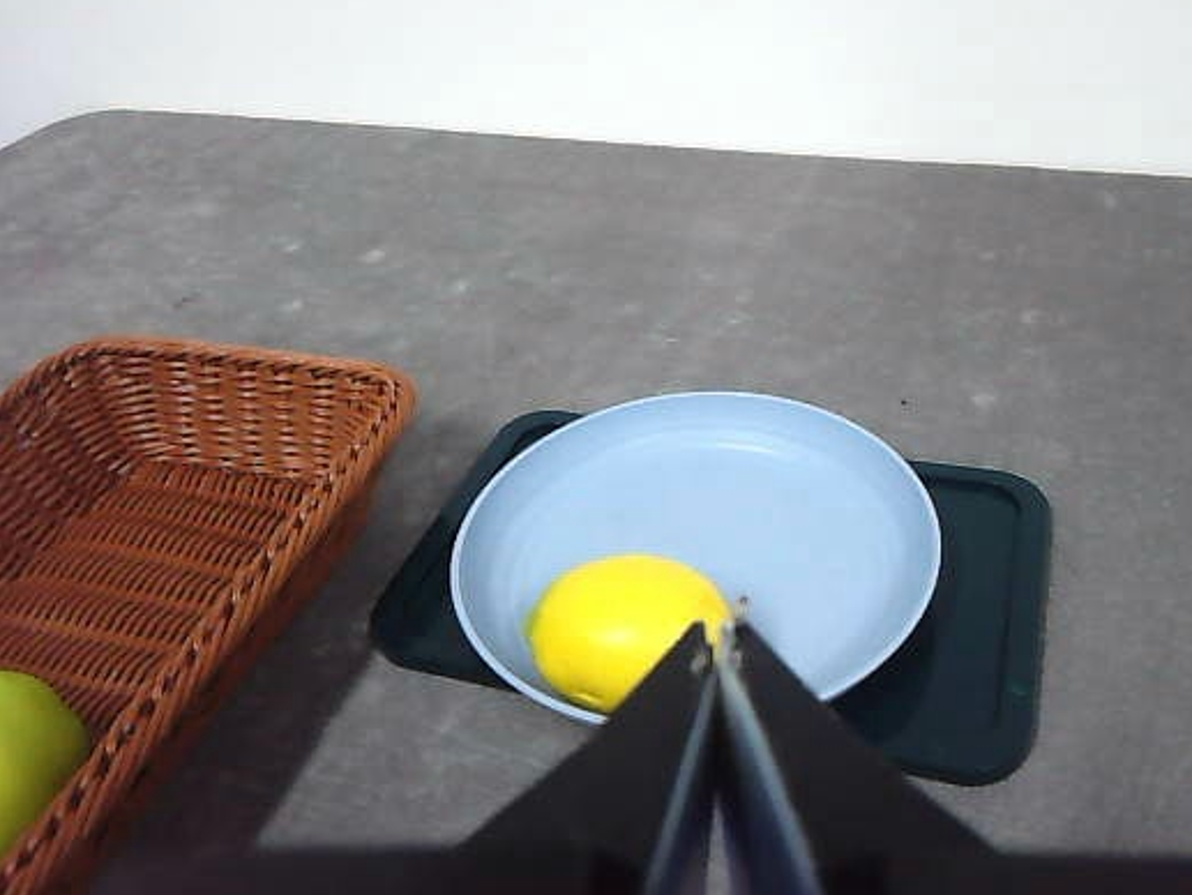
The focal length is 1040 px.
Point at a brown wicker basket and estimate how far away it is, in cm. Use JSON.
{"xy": [162, 492], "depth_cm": 49.4}
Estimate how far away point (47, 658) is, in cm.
41.6
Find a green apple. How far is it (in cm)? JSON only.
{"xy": [24, 741], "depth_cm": 32.0}
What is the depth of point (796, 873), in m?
0.08
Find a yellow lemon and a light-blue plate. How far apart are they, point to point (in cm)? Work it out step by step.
Yellow lemon: at (602, 623), depth ≈ 35.8 cm
Light-blue plate: at (768, 492), depth ≈ 47.2 cm
Gap in the image plane ≈ 7.5 cm
Depth gap = 47.2 - 35.8 = 11.4 cm
Distance = sqrt(gap in the image plane^2 + depth gap^2) = sqrt(7.5^2 + 11.4^2) = 13.6 cm
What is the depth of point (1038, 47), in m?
0.69
